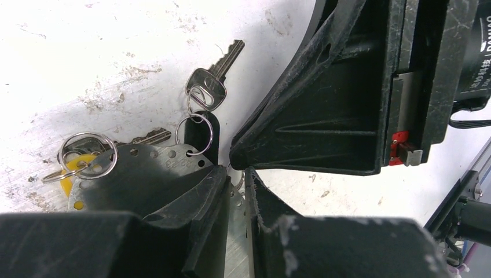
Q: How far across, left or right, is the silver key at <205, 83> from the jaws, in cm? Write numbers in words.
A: Left two centimetres
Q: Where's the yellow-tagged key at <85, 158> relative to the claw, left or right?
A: Left
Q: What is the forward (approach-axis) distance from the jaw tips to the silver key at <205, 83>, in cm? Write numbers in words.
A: Four centimetres
